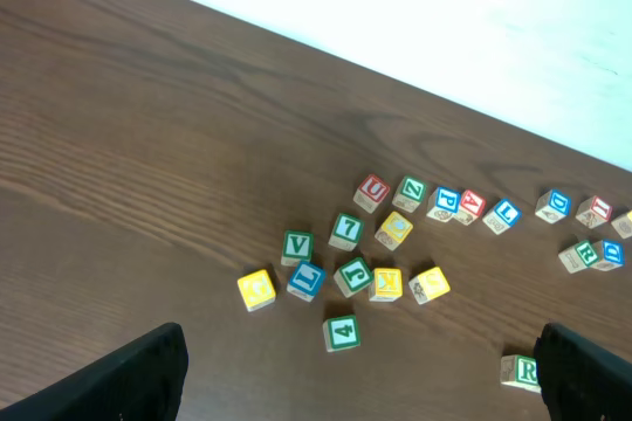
The sideways correction needed to align the end effector with the block at column 255, row 284 is 10.3 cm left.
Measured against the claw, the blue-lettered cube at column 307, row 278 lies left.
Seen from the wrist camera, the yellow cube at column 385, row 288 is offset from the fingertips by 2.9 cm right.
The along-axis distance from the fingertips to the blue-lettered cube at column 307, row 278 works out to 25.3 cm.
